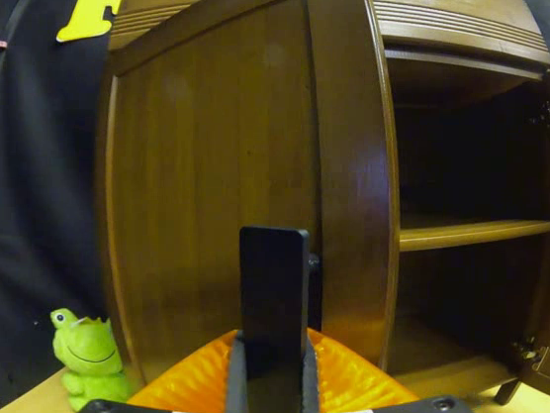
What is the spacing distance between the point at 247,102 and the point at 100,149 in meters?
0.188

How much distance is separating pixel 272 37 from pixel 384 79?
0.085 m

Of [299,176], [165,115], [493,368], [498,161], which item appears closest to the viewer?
[299,176]

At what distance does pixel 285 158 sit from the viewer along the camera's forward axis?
0.577 feet

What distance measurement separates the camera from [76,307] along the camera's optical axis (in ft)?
2.488

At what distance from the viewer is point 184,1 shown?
27.6cm

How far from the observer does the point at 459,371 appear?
0.379 m

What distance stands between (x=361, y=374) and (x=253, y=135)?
15.5cm

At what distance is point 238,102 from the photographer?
0.191 metres

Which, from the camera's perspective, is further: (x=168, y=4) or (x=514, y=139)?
(x=514, y=139)

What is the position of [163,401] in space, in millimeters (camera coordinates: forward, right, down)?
(81, -36, 74)

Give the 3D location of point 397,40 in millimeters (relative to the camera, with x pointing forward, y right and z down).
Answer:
(282, 135, -202)

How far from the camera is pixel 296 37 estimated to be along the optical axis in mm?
166

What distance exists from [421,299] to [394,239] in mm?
672

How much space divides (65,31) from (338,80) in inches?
39.02

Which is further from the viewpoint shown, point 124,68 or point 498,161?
point 498,161

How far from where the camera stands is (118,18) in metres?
0.276

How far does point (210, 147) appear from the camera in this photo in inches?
8.11

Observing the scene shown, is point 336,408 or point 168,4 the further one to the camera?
point 168,4

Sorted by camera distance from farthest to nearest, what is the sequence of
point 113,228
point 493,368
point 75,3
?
point 75,3 → point 493,368 → point 113,228

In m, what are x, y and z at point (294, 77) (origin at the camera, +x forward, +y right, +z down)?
(0.170, 0.012, -0.084)

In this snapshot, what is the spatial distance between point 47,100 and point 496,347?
123.2cm

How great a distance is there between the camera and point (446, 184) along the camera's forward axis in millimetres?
639
